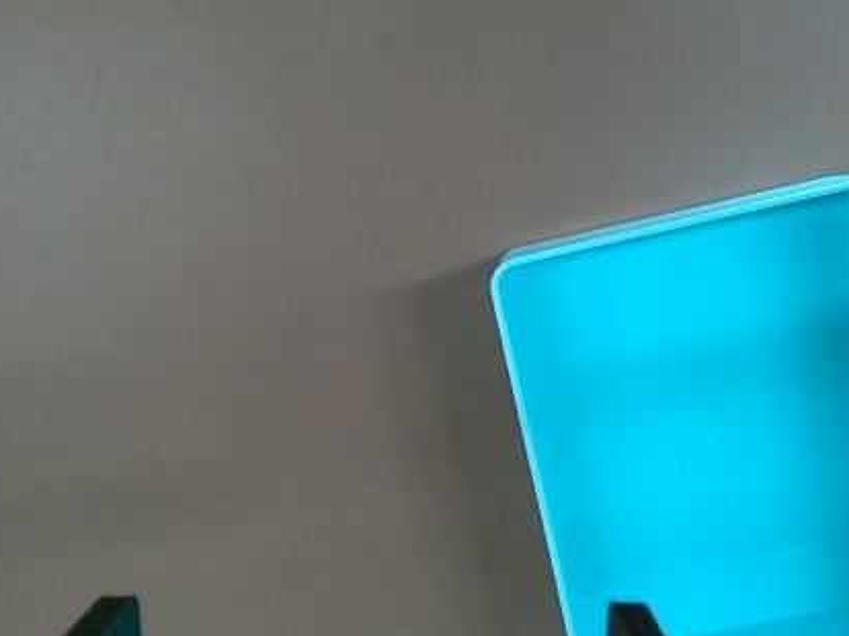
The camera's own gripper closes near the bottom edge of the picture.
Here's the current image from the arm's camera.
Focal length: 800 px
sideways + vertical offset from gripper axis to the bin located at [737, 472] 21.9 cm right, 7.8 cm down.
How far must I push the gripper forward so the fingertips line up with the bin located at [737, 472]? 36.2 cm.
